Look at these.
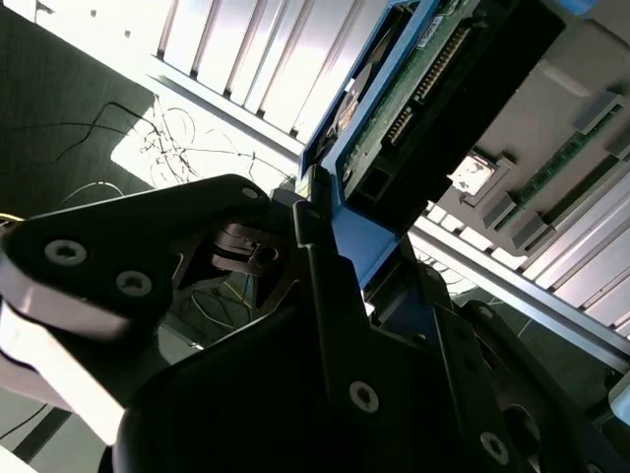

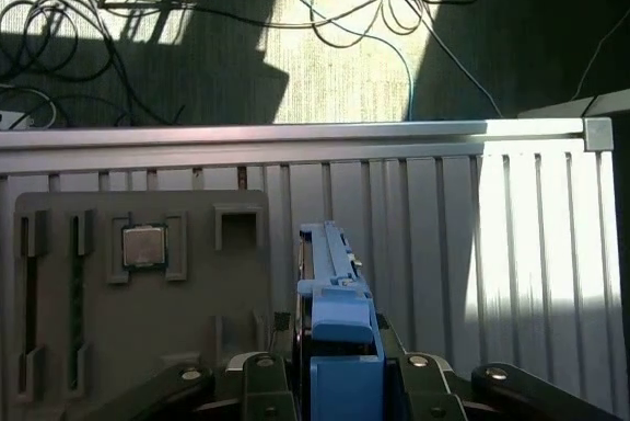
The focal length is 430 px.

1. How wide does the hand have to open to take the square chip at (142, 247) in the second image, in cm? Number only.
3.4
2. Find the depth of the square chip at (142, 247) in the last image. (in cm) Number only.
36.0
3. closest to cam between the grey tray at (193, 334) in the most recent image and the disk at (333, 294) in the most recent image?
disk
